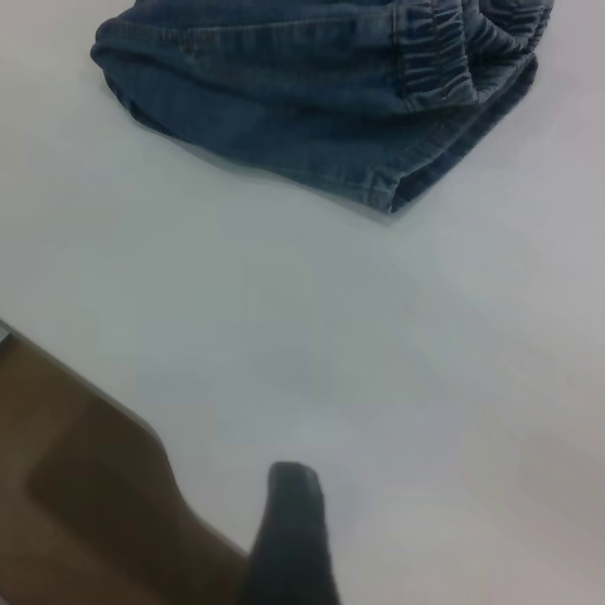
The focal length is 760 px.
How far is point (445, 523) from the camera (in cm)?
40.6
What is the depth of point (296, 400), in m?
0.445
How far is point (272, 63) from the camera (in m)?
0.515
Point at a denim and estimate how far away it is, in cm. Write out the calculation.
Location: (357, 100)
Endpoints: (125, 105), (512, 105)
Apparent size = 512 - 125 = 387 px
True size ≈ 27.4 cm
Depth = focal length × true size / apparent size = 760 × 27.4 / 387 = 53.8 cm
